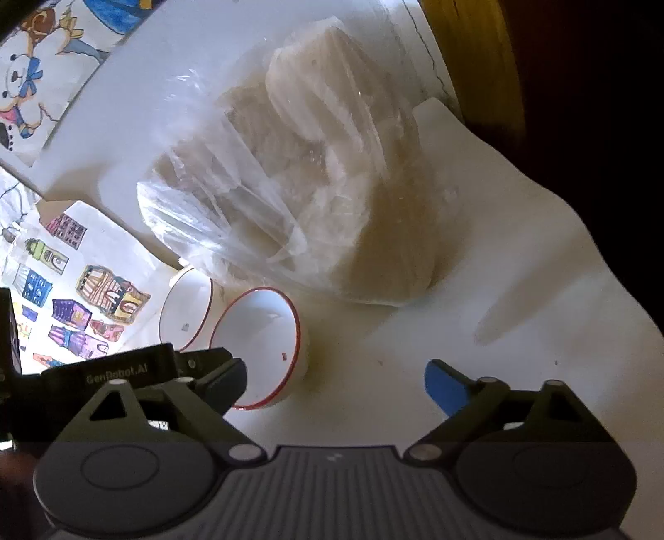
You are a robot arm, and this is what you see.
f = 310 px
depth to the point at 101,268	0.296m.
camera-to-point at 466,156 distance	0.222m.
how much farther the point at 154,64 is than the point at 378,84	0.030m.
